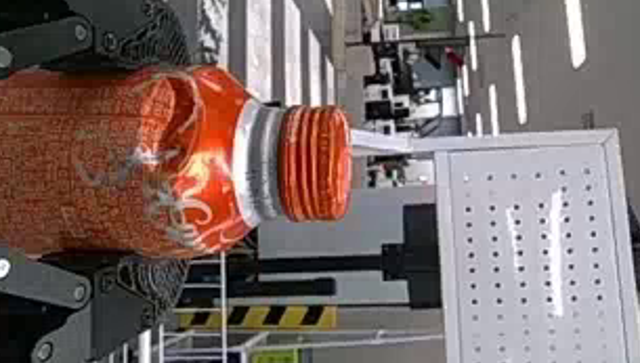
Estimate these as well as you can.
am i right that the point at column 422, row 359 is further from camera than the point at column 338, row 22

No

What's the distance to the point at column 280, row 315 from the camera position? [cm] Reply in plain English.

Its depth is about 215 centimetres.

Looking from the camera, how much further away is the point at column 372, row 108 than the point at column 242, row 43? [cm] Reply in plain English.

by 499 centimetres

